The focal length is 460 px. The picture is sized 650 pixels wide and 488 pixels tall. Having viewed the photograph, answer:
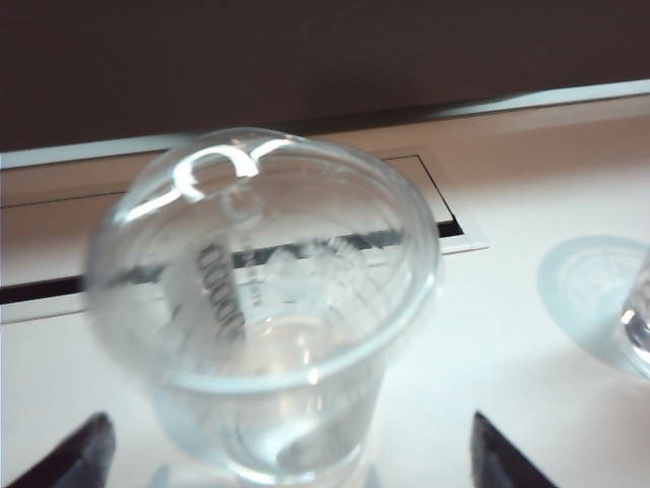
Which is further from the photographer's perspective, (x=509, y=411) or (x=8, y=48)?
(x=8, y=48)

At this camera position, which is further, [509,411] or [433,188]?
[433,188]

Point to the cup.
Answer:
(269,306)

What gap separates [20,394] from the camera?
0.744 feet

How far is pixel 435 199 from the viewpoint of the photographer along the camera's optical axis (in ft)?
1.089

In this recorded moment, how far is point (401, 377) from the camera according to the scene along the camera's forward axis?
231mm

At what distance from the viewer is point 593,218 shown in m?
0.315

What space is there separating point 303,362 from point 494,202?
18.2cm

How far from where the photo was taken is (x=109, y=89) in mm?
329

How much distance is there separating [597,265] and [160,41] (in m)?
0.318

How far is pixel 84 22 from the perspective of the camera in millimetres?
296

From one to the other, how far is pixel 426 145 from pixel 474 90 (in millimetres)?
64

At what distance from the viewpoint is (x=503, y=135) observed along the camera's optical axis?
0.392m

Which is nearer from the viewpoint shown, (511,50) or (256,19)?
(256,19)

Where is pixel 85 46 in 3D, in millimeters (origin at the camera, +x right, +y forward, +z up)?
(-164, 306, 131)

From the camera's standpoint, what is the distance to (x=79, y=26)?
0.297 meters

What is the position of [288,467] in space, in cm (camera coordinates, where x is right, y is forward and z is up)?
(-1.9, 20.1, -9.6)

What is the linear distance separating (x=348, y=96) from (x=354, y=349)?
0.217 m
